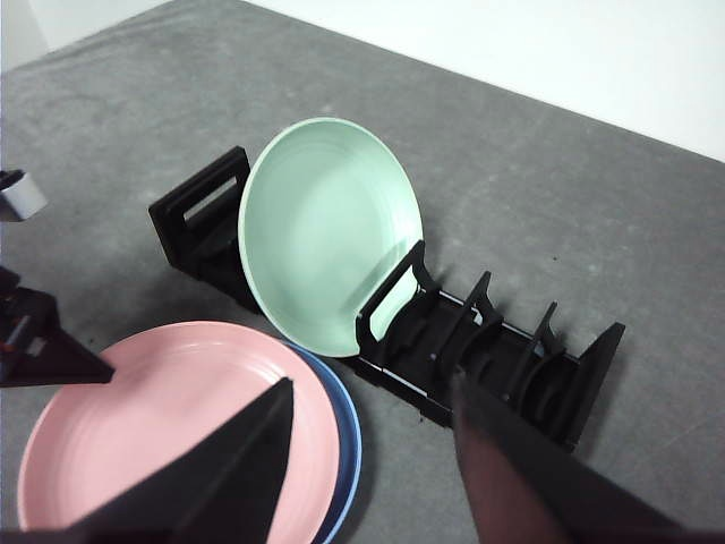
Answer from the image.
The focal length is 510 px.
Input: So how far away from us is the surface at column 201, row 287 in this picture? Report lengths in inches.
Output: approximately 19.8 in
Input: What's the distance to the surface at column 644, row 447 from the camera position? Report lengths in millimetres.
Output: approximately 413 mm
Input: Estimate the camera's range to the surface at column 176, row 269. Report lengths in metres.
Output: approximately 0.516 m
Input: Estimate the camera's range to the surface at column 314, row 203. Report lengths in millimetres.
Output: approximately 434 mm
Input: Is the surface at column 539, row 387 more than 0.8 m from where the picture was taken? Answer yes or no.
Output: no
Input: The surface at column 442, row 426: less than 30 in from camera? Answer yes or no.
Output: yes
